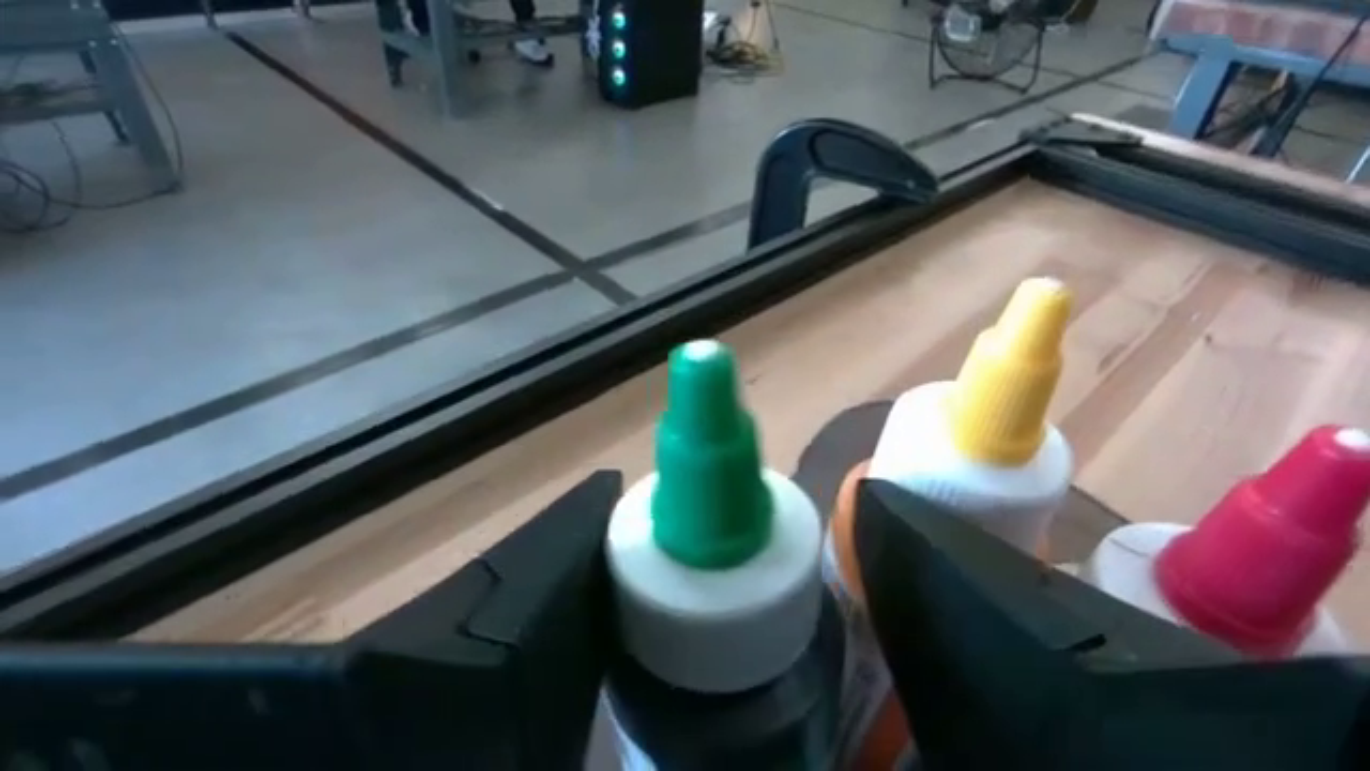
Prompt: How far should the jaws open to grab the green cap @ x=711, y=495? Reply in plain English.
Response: The true width of the green cap @ x=711, y=495 is 1 cm.

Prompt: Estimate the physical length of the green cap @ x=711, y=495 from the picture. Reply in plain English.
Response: Measured along its longest side, the green cap @ x=711, y=495 is about 3 cm.

